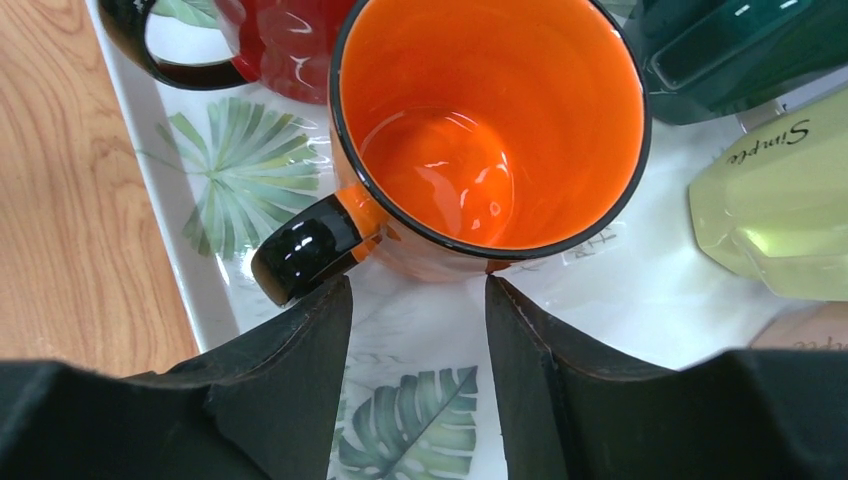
- If the image were spun half a turn in its own plane, would the handle @ <325, 240> lie to the left or right of the orange mug @ <490, 134>?
- Right
- Scanning the picture left to right like English text, which would you reach first, the orange mug @ <490, 134> or the handle @ <325, 240>?
- The handle
- If the camera swivels sideways, in which direction, left or right, is the leaf-print tray @ <231, 144> lost before it is ever centred?
- Right
